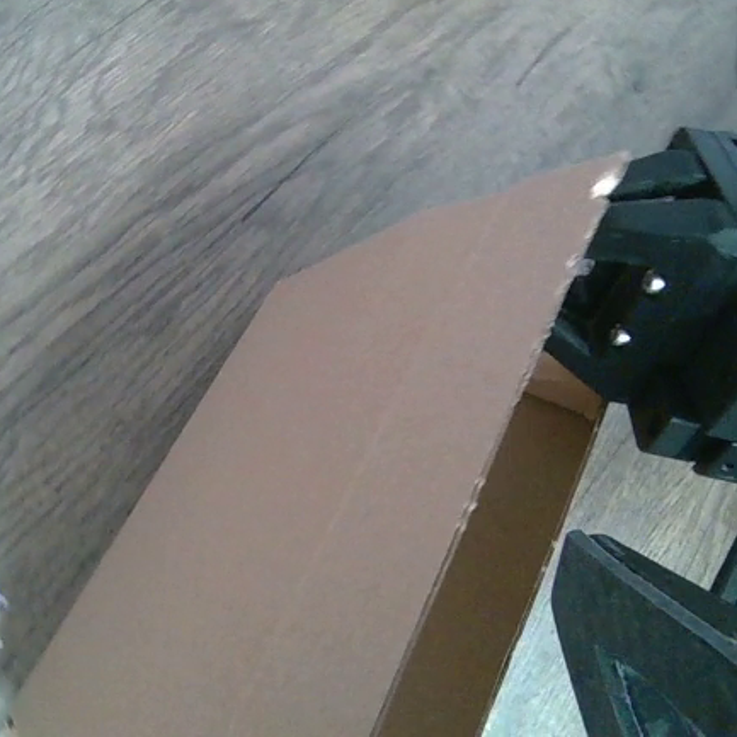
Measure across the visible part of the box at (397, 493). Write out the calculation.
Actual size ~ 13.6 cm
Endpoints: (214, 380), (538, 581)
Apparent size = sqrt((538 - 214)**2 + (581 - 380)**2) = 381 px
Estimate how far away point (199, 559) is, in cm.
18.1
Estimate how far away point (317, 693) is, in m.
0.115
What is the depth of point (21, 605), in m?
0.253
